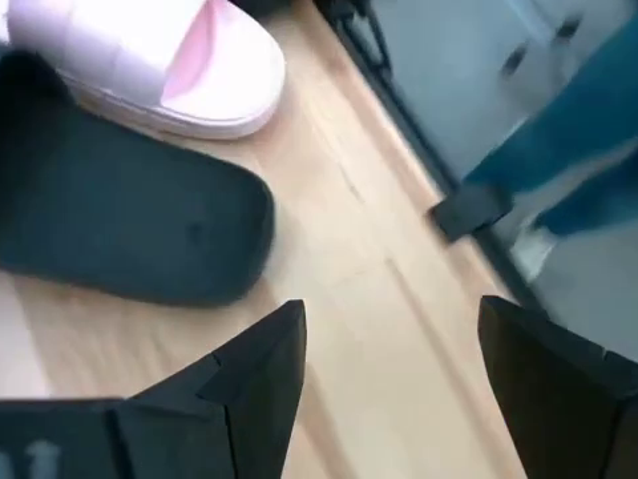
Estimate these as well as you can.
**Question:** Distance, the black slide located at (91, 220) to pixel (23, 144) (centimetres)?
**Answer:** As the crow flies, the black slide located at (91, 220) to pixel (23, 144) is 4.8cm.

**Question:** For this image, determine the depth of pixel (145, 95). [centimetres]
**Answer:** The scene depth at pixel (145, 95) is 22.6cm.

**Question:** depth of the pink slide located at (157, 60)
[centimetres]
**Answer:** The pink slide located at (157, 60) lies at roughly 21.9cm from the camera.

